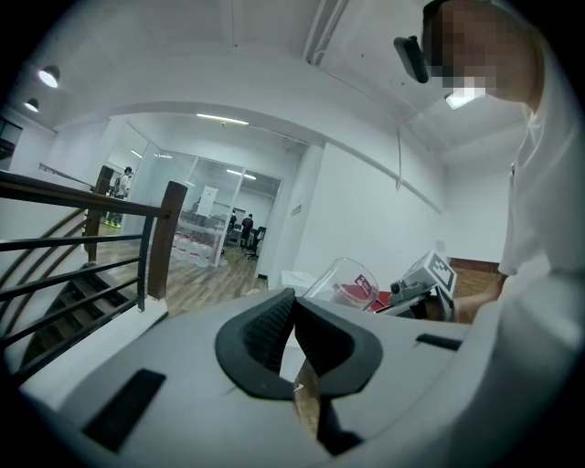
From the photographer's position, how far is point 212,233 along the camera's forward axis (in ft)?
9.065

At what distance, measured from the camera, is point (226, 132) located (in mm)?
2644

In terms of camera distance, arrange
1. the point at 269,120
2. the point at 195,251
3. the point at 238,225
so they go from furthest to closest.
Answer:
1. the point at 238,225
2. the point at 195,251
3. the point at 269,120

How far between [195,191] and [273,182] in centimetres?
186.3

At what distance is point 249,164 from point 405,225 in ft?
10.037

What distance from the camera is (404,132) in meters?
1.402

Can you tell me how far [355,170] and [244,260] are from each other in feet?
12.426

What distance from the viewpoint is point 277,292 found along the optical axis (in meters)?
0.101

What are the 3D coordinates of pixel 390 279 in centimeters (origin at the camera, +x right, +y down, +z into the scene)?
(115.2, 56.7, 138.1)

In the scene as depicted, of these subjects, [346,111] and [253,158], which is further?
[253,158]

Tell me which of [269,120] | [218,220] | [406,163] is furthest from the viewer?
[218,220]

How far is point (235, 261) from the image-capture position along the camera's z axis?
3.583 m

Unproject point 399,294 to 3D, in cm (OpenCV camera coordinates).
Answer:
(17.6, 10.5, 18.2)

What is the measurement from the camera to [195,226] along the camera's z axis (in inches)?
105.08

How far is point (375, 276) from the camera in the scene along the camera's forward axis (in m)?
1.334

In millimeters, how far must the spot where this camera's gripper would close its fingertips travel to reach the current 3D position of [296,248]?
1155

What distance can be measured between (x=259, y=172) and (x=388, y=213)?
2.593 m

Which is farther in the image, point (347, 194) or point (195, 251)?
point (195, 251)

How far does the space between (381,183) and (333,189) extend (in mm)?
649

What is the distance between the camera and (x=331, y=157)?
4.051ft

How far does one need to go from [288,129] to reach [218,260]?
2782 mm

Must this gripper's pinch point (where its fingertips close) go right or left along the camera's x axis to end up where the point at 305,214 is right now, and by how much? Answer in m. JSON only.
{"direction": "right", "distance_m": 0.115}

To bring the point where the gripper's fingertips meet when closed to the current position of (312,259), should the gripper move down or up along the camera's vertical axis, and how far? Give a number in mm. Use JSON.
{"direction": "down", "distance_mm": 193}

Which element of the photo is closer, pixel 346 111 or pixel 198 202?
pixel 346 111

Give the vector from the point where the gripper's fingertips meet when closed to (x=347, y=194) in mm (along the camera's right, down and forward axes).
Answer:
(526, -411, 1154)

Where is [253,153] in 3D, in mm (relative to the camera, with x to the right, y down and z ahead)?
(-874, -1759, 2822)

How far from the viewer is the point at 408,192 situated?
145.1 centimetres
